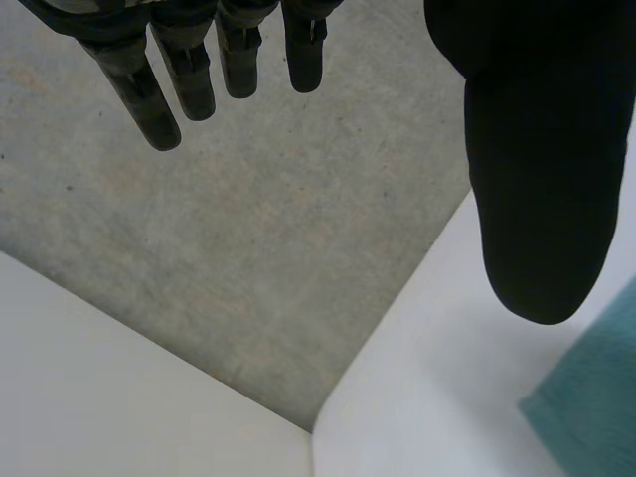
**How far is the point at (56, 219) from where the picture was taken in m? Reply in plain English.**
Around 0.535 m.

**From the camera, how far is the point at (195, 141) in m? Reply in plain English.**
That's 0.531 m.

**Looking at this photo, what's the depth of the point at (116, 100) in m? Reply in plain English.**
I'd estimate 0.519 m.

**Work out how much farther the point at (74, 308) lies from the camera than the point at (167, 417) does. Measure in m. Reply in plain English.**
Close to 0.077 m.

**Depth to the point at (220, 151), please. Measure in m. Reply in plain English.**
Depth: 0.535 m.

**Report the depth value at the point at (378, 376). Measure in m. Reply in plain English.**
0.481 m from the camera.

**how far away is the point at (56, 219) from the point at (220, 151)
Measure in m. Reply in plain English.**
Approximately 0.246 m.

